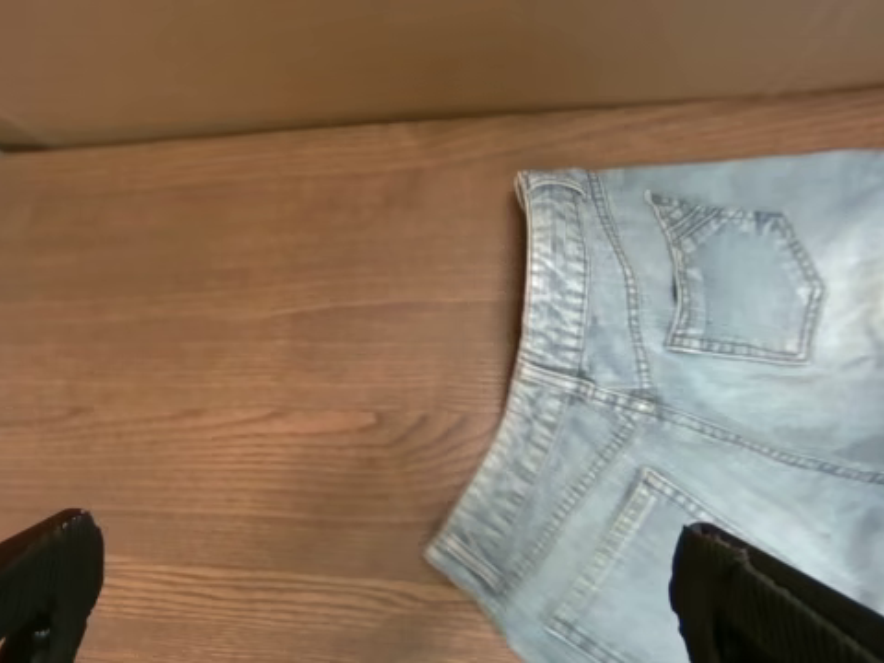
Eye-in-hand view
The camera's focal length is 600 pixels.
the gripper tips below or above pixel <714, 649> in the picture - above
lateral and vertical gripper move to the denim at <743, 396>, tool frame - 25 cm right, then 16 cm down
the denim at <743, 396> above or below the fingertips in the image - above
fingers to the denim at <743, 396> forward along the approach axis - 29 cm
